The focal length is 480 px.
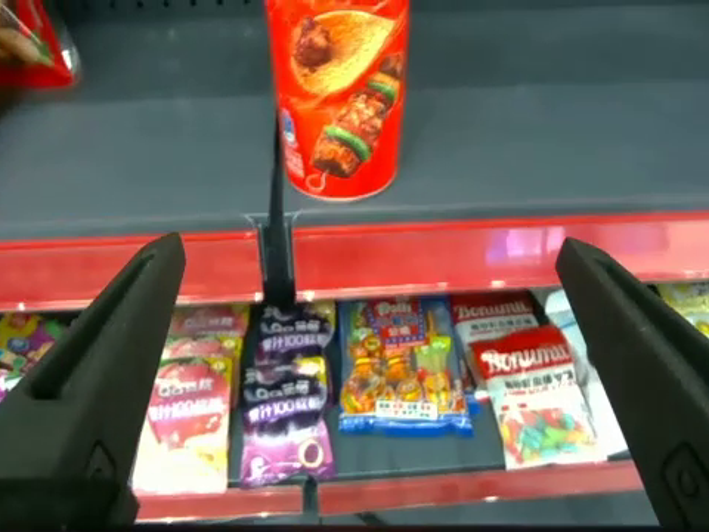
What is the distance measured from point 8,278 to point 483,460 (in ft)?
1.693

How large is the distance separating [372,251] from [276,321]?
0.443 meters

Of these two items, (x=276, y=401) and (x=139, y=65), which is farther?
(x=276, y=401)

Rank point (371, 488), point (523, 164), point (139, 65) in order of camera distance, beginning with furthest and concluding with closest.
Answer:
point (371, 488) > point (139, 65) > point (523, 164)

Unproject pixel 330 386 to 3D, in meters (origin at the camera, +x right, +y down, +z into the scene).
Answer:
(-0.031, 0.153, 0.617)

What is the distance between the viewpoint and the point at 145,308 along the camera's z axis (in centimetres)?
9.9

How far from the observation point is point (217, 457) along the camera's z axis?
1.805ft

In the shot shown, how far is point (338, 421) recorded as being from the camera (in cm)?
59.3

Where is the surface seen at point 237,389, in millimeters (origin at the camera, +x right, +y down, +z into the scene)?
(-148, 156, 608)

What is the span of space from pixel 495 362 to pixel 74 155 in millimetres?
514

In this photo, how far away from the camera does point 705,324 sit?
0.687 meters

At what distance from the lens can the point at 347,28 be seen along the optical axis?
0.203 meters

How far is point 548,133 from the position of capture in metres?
0.314

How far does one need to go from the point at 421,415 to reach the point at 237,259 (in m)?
0.392

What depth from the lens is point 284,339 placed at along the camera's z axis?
25.85 inches

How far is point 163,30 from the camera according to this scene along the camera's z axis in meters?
0.410

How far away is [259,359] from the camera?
2.095 feet

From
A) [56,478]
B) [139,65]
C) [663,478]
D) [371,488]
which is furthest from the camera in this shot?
[371,488]

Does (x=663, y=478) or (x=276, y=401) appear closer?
(x=663, y=478)

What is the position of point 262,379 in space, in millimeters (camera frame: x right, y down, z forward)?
(-118, 145, 619)

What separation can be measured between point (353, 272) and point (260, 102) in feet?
0.497

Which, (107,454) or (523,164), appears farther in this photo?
(523,164)

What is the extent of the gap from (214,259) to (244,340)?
16.61 inches
